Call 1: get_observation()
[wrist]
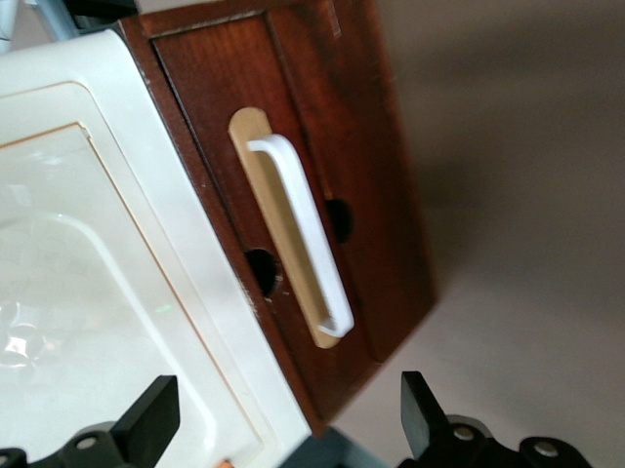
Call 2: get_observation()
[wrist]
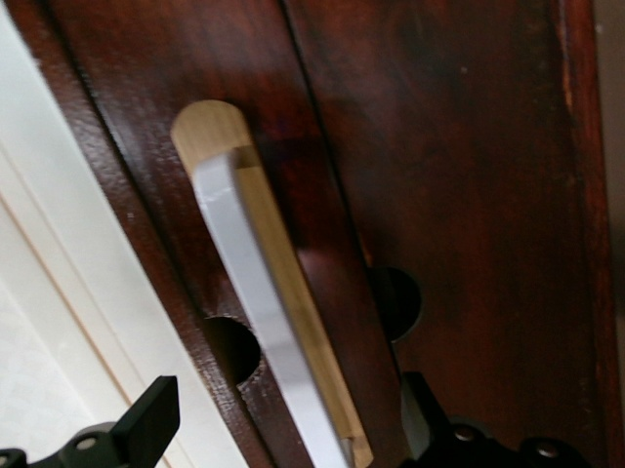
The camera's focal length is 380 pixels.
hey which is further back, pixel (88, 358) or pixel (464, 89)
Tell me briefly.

That would be pixel (88, 358).

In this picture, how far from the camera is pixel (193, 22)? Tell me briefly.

Its depth is about 13.8 centimeters.

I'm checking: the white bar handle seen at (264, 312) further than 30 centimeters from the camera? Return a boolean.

False

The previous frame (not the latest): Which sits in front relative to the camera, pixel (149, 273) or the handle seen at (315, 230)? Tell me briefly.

Pixel (149, 273) is closer to the camera.

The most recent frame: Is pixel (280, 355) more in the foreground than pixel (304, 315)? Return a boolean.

True

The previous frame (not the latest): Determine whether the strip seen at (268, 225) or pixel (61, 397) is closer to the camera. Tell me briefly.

pixel (61, 397)

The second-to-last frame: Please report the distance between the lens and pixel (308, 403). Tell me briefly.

It's about 33.6 centimeters away.

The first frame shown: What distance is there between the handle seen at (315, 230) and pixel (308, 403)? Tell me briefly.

Looks like 16.8 centimeters.

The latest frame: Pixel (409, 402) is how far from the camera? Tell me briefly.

Roughly 13.3 centimeters.

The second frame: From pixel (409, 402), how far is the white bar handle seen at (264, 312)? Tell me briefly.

Approximately 6.1 centimeters.

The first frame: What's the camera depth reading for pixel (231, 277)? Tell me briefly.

Its depth is about 26.6 centimeters.

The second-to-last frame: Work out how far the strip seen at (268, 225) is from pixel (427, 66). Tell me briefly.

Just about 18.7 centimeters.

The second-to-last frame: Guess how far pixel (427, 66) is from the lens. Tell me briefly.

31.2 centimeters from the camera.

